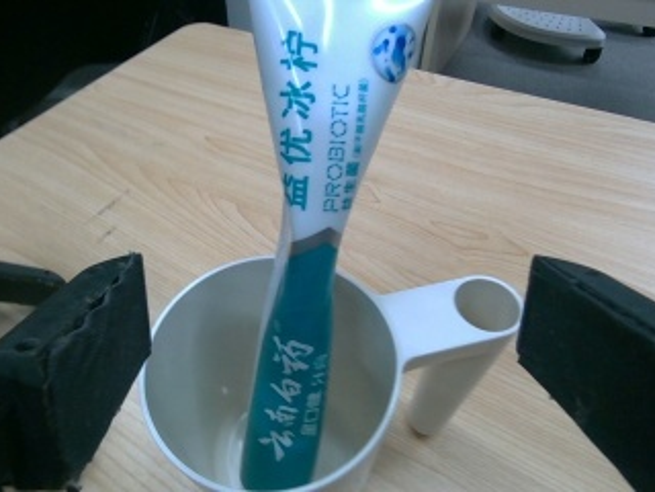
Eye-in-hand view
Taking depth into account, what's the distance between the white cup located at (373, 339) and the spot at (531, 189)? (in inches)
9.1 in

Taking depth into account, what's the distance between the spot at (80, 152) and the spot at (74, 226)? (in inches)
3.4 in

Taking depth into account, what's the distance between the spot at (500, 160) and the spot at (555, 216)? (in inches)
2.5 in

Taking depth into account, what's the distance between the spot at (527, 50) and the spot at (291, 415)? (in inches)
77.6 in

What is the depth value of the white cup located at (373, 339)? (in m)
Maybe 0.145 m.

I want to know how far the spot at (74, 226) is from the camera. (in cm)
I'd say 29.6 cm.

